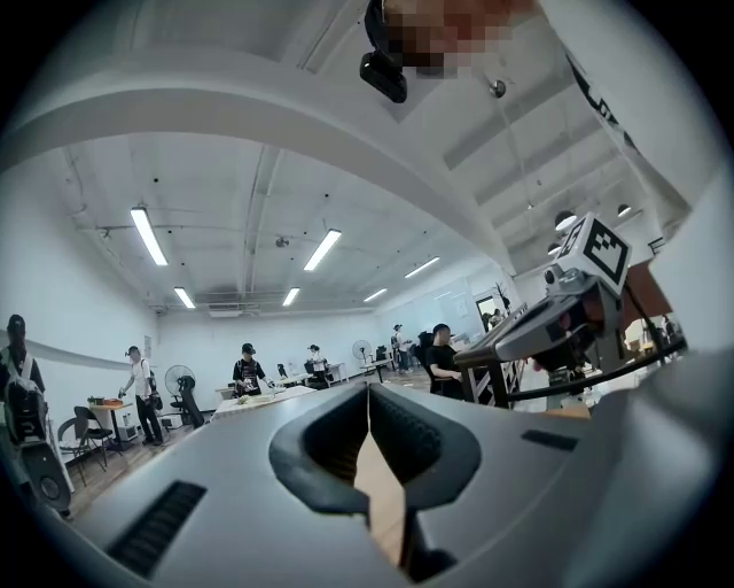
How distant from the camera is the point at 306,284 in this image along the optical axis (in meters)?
6.252

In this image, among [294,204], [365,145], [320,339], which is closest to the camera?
[365,145]

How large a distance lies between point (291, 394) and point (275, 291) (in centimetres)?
464.8

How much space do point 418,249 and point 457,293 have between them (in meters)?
2.021

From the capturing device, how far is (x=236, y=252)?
3.360 meters

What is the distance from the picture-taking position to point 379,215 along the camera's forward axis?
3770 mm

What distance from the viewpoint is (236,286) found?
4710mm

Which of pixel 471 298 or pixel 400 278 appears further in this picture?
pixel 400 278

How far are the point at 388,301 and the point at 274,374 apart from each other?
508.7 cm

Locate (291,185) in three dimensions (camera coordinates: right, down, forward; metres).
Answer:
(-1.242, -1.876, 2.466)

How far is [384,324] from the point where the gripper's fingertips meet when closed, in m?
7.019

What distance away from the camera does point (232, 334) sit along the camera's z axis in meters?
4.939

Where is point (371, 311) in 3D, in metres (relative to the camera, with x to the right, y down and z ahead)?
(0.208, 0.636, 7.870)

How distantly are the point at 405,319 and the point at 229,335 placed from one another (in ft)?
20.735

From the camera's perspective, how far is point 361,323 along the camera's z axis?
755.5cm

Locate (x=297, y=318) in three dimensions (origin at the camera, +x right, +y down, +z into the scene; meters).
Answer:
(-2.677, 0.809, 6.463)

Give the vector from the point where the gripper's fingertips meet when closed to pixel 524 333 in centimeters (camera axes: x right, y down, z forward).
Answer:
(15.5, -1.7, 3.0)

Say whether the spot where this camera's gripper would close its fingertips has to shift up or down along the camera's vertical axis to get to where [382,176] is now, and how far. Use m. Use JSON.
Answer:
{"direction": "up", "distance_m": 0.929}

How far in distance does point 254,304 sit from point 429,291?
618.5 cm

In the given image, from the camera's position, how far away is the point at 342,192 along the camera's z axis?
2904mm

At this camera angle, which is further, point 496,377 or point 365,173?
point 365,173

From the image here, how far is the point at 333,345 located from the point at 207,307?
16.036ft

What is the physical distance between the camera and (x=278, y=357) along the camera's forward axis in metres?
5.572

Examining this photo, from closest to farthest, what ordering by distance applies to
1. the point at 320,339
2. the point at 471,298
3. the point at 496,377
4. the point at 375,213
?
the point at 496,377
the point at 375,213
the point at 471,298
the point at 320,339

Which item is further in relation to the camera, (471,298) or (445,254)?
(445,254)

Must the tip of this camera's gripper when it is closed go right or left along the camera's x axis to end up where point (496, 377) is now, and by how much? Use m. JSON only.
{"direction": "right", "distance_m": 0.603}

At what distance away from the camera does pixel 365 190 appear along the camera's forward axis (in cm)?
297.6
